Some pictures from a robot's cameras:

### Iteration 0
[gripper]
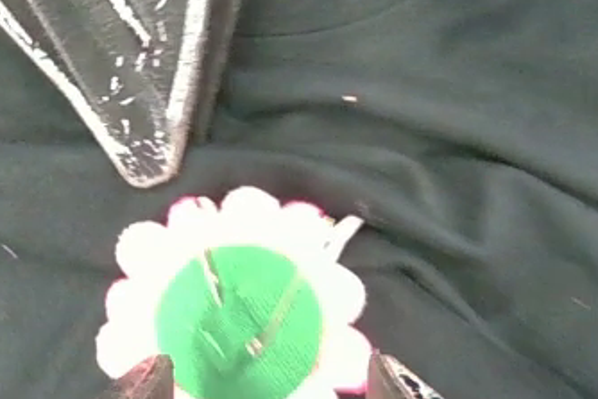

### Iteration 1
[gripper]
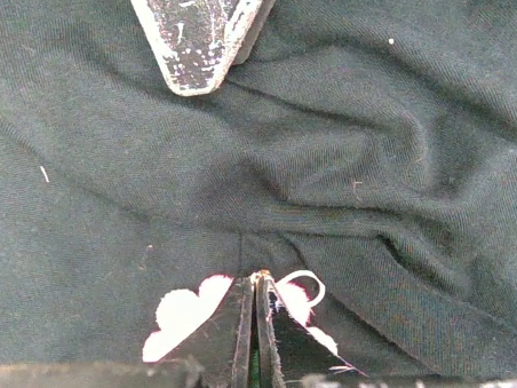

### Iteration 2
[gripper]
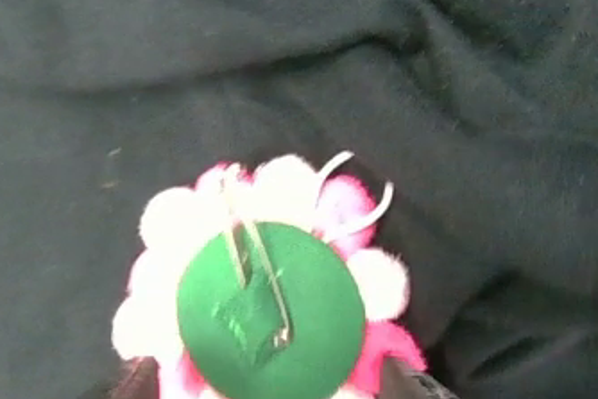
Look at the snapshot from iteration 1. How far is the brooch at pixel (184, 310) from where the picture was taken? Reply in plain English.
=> The brooch at pixel (184, 310) sits about 15 cm away.

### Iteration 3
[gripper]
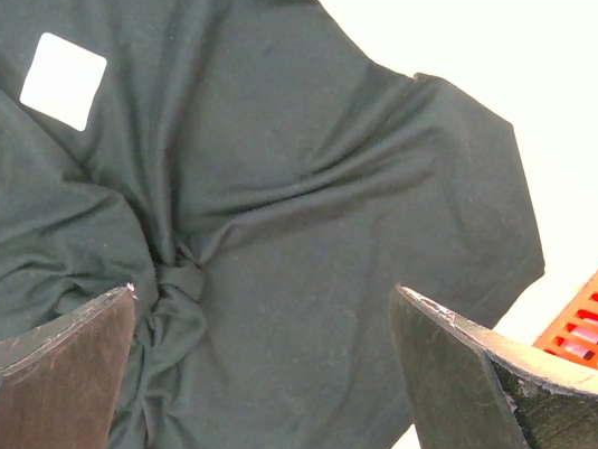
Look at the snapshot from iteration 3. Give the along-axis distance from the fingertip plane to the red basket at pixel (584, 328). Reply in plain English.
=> The red basket at pixel (584, 328): 9 cm.
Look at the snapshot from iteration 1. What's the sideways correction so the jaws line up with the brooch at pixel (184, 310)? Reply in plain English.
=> I'd say 2 cm to the left.
